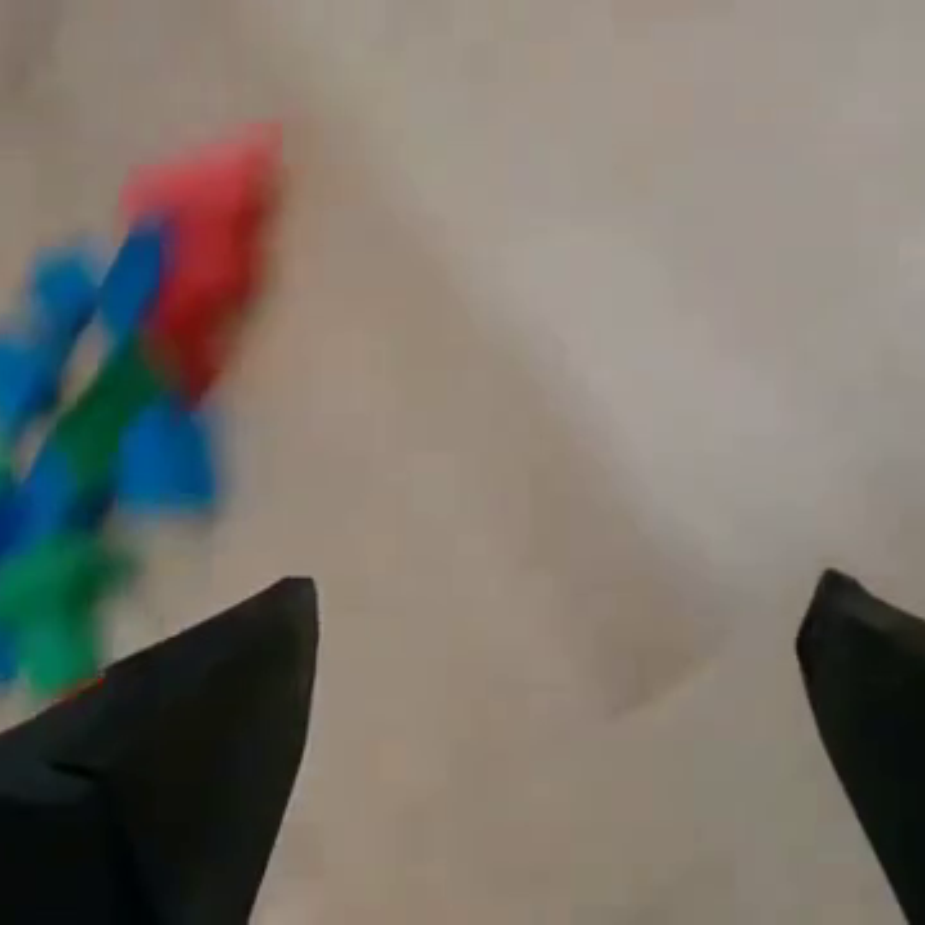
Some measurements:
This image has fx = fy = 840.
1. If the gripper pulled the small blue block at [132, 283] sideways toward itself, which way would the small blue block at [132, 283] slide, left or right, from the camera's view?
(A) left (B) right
B
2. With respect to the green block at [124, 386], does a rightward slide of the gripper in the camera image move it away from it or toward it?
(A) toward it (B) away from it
B
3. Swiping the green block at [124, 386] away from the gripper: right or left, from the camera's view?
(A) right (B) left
B
